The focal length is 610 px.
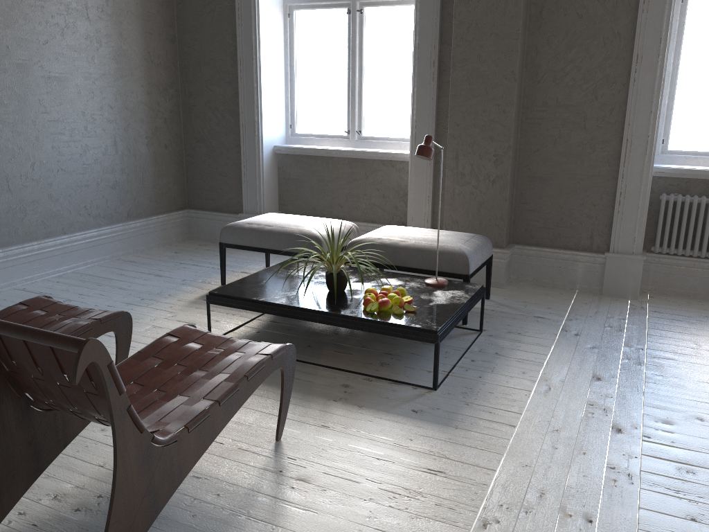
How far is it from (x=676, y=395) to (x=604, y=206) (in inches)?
69.1

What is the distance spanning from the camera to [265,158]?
5322 millimetres

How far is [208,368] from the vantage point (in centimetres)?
224

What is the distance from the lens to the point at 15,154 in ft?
13.6

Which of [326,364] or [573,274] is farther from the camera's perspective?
[573,274]

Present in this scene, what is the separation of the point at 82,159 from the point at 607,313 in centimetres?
394

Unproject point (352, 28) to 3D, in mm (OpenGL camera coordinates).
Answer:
(-234, 1974, -5091)

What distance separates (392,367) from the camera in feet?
10.1

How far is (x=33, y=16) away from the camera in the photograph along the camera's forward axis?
4.14 metres

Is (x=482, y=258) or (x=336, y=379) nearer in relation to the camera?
(x=336, y=379)

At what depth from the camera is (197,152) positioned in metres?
5.56

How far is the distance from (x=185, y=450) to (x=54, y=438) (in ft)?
1.62

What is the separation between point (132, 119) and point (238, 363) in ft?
11.6

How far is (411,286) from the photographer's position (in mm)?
3453

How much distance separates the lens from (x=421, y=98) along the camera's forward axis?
15.1 ft

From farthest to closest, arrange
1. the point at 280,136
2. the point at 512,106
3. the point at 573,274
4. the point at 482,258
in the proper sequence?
1. the point at 280,136
2. the point at 573,274
3. the point at 512,106
4. the point at 482,258

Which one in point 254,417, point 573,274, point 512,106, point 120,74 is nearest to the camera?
point 254,417

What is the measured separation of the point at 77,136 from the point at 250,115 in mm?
1358

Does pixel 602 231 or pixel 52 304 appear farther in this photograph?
pixel 602 231

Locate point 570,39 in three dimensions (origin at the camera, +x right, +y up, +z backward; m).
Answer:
(1.27, 1.52, -4.12)

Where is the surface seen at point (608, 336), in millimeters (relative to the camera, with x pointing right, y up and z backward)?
(1330, -410, -3577)

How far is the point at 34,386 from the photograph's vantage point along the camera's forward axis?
1823mm

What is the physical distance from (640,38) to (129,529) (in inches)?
154
